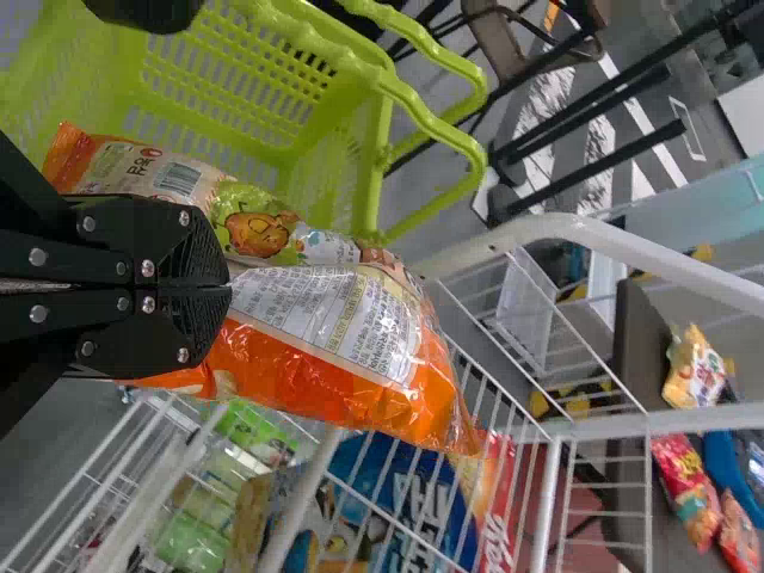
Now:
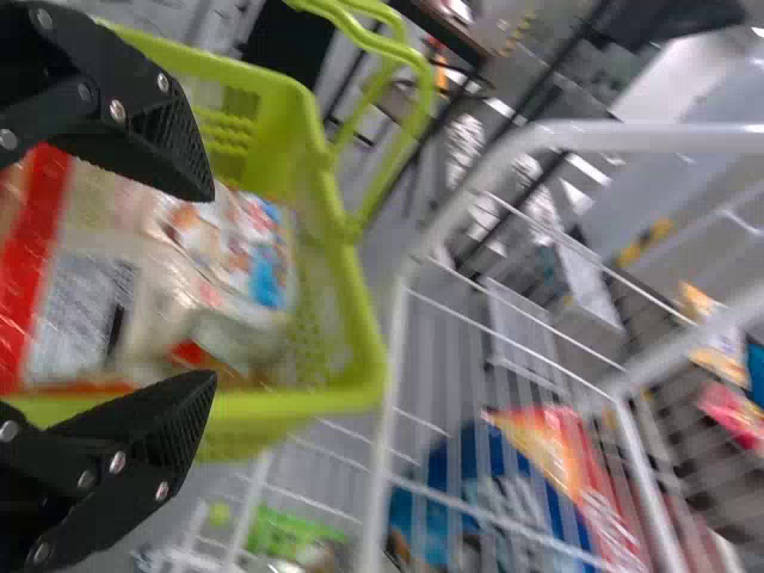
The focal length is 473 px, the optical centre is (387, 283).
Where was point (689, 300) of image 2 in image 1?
[688, 340]
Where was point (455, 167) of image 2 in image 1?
[528, 116]
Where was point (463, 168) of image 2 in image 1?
[536, 118]
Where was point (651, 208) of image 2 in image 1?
[702, 230]
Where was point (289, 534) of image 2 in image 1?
[250, 427]
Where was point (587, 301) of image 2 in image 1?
[597, 299]
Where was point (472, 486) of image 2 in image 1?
[400, 479]
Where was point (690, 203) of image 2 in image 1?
[742, 241]
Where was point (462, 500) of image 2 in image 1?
[389, 484]
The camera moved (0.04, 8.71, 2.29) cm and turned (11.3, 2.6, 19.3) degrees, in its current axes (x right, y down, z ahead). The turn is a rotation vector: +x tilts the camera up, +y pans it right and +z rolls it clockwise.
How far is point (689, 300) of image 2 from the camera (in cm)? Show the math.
Same point in image 1: (688, 340)
Lens distortion: small
Without the rotation = (688, 340) rotated by (-11.3, -2.6, -19.3) degrees = (682, 332)
Disparity in y = 332 − 300 = 32 px
Pixels from centre = 332 − 283 = 49 px
Depth = (focal length × move down − pixels from centre × move ahead) / disparity = (473 × 8.71 − 49 × 2.29) / 32 = (4119.83 − 112.21) / 32 = 4007.62 / 32 = 125.2 cm
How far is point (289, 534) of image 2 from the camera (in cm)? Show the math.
Same point in image 1: (250, 427)
Lens distortion: small
Without the rotation = (250, 427) rotated by (-11.3, -2.6, -19.3) degrees = (291, 585)
Disparity in y = 585 − 534 = 51 px
Pixels from centre = 585 − 283 = 302 px
Depth = (focal length × move down − pixels from centre × move ahead) / disparity = (473 × 8.71 − 302 × 2.29) / 51 = (4119.83 − 691.58) / 51 = 3428.25 / 51 = 67.2 cm
